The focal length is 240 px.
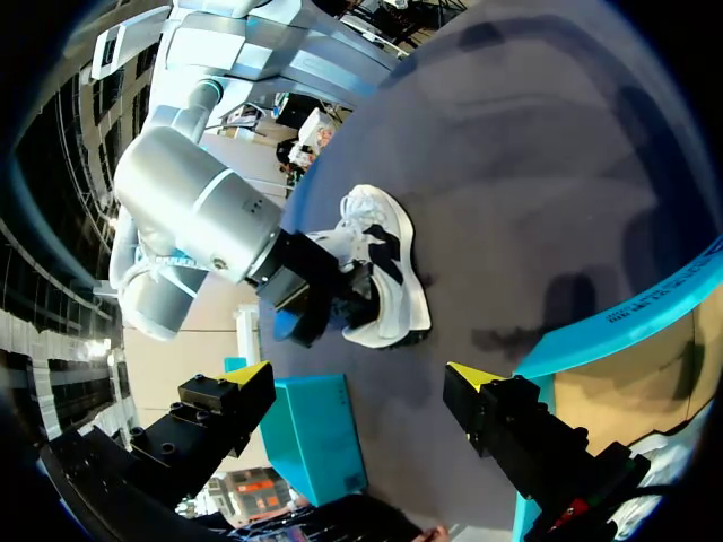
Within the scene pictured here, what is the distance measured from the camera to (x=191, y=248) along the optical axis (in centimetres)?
18.2

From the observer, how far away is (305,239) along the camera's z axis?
0.255 m

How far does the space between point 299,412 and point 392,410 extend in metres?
0.179

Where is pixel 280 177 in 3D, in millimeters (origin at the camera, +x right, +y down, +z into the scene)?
(-1006, -1267, 2767)

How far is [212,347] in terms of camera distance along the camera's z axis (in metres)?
1.871

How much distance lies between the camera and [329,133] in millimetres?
2086

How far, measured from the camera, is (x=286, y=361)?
78.2 cm

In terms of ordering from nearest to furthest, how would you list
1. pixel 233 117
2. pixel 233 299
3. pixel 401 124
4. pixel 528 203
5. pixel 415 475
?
1. pixel 528 203
2. pixel 415 475
3. pixel 401 124
4. pixel 233 299
5. pixel 233 117

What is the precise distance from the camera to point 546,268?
21.3 centimetres

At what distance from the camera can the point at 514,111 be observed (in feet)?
0.743

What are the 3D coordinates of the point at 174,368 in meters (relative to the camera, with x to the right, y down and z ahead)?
(-1.689, 0.843, 1.579)

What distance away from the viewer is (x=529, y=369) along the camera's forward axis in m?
0.115

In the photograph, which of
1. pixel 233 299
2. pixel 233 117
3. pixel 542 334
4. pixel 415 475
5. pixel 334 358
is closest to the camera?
pixel 542 334

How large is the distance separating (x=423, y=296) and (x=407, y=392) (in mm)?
167

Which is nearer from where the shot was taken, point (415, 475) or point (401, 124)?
point (415, 475)

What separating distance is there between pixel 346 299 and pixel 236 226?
14.5cm

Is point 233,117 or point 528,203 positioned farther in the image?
point 233,117

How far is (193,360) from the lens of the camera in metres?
1.721

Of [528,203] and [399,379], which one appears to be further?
[399,379]

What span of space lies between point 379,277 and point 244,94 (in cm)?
78.7

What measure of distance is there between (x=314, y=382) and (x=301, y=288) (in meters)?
0.305

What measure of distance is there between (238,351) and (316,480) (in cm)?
181.5

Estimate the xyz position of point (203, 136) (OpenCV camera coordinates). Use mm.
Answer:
(-2036, -1845, 2235)
